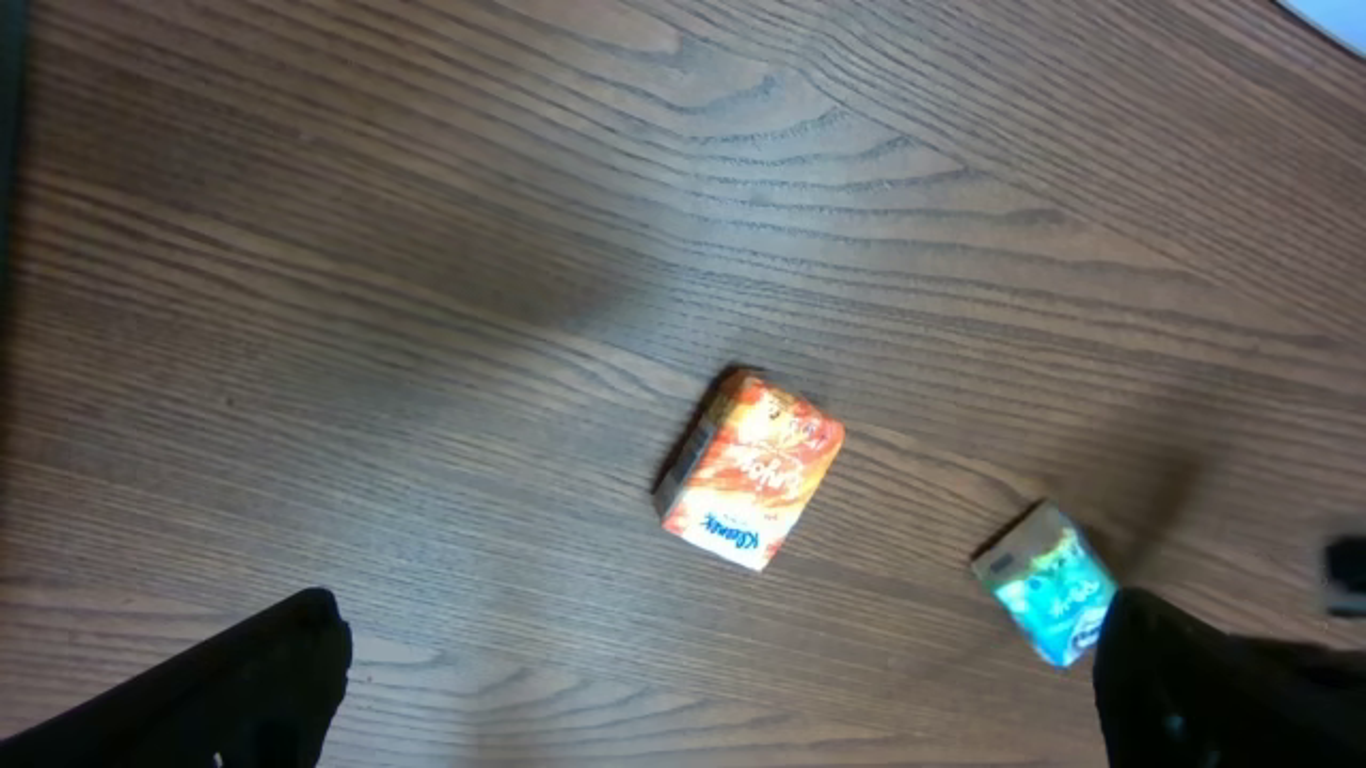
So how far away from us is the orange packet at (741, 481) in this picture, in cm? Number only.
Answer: 28.7
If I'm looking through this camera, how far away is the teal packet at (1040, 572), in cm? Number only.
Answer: 33.2
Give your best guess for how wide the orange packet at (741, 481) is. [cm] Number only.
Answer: 5.7
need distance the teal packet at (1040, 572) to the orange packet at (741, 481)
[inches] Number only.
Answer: 6.4
